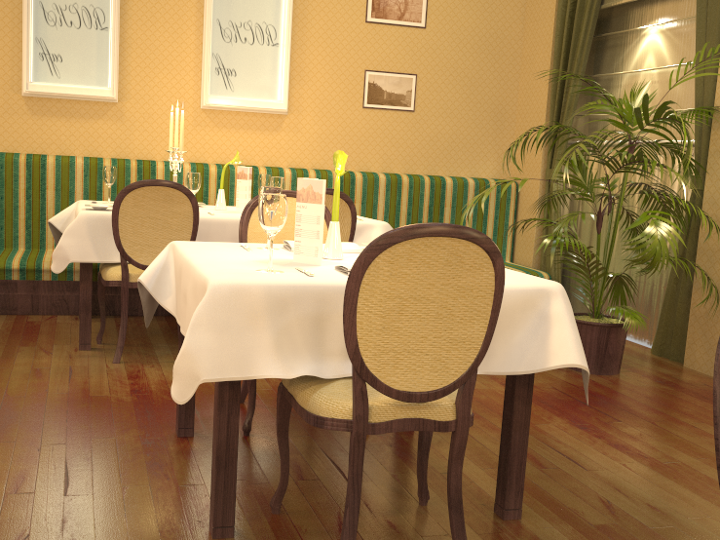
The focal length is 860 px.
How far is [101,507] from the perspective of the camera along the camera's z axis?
2605 mm

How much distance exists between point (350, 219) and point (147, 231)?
1.07 m

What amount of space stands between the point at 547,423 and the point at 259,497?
157 cm

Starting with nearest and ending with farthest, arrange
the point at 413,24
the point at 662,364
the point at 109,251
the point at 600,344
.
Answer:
the point at 109,251 < the point at 600,344 < the point at 662,364 < the point at 413,24

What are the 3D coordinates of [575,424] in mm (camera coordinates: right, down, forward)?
(950, 683, 3853)

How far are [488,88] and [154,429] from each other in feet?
15.4

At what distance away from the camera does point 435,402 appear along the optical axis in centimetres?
231

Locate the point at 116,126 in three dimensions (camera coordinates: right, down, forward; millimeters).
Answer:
(-1785, -1053, 6276)

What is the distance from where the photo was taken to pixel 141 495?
272 centimetres

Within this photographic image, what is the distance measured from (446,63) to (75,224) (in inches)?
143

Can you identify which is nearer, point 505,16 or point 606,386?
point 606,386

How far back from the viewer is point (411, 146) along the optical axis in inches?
276

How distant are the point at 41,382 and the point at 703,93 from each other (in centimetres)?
403

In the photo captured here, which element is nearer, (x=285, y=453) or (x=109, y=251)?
(x=285, y=453)

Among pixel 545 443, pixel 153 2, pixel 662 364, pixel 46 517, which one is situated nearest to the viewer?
pixel 46 517

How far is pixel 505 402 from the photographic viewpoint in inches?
108

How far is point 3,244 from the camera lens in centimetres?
597

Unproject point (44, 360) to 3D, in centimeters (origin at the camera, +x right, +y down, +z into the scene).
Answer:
(-162, 46, 435)

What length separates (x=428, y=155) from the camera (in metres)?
7.06

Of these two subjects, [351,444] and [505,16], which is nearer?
[351,444]

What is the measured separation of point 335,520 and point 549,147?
4.73m

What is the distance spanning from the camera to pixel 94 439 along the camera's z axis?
322 cm

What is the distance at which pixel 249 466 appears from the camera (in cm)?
305
